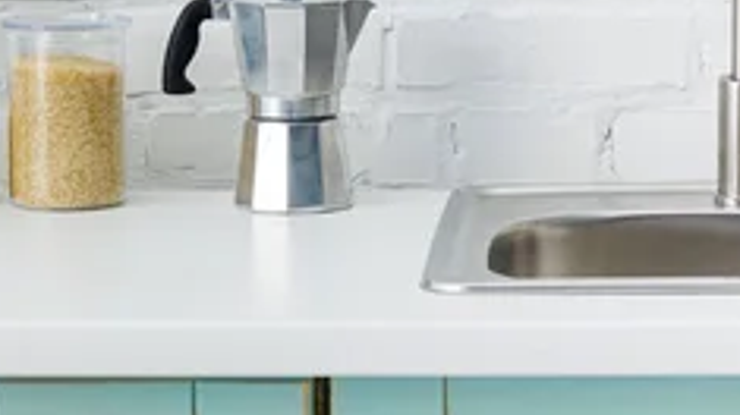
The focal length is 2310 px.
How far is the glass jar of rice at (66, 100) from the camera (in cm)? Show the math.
Endpoints: (66, 14), (67, 211)
Real size ≈ 17.2 cm
Apparent size = √((67 − 66)² + (211 − 14)²) = 197 px
Distance from the camera = focal length × real size ÷ apparent size = 2310 × 17.2 ÷ 197 = 201.7 cm
